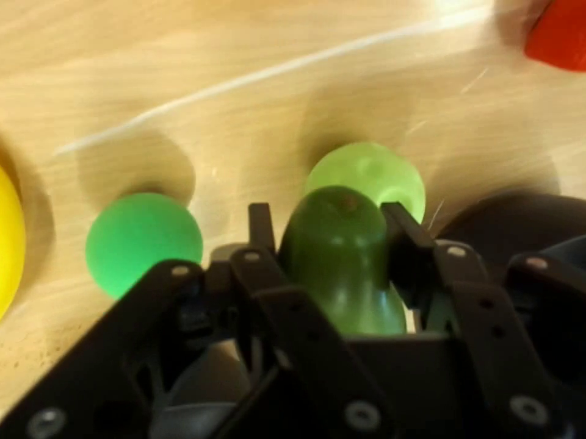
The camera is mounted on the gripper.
(1) Does the strawberry at pixel (580, 33) lie farther from the camera than pixel (452, 179)? Write 1 for yes and 0 for no.
Solution: 0
(2) What distance is there between the strawberry at pixel (580, 33) and pixel (268, 263)? (in m) Reply in plain English.
Solution: Somewhere around 0.193 m.
(3) Could you check if pixel (508, 189) is closer to the camera than 0.1 m? Write 1 for yes and 0 for no.
Solution: 0
(4) What distance is there between pixel (123, 241) and pixel (17, 172)? (in m) Reply in plain English.
Solution: Straight line: 0.068 m.
(5) quick check: pixel (268, 263) or pixel (32, 327) closer to cam? Reply in plain English.
Solution: Looks like pixel (268, 263).
